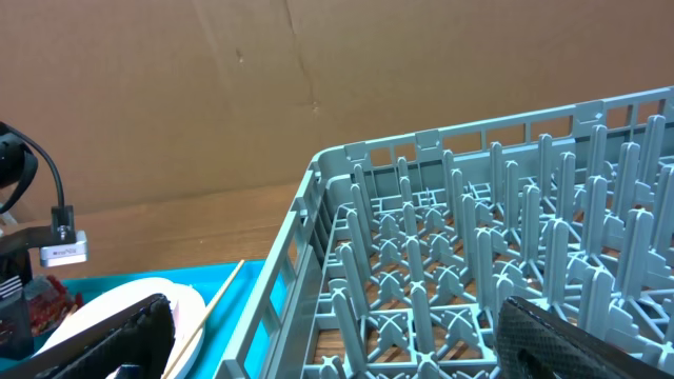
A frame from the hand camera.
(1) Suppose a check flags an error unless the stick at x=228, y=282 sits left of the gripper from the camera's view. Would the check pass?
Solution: Yes
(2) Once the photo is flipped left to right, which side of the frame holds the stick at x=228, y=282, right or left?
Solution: Right
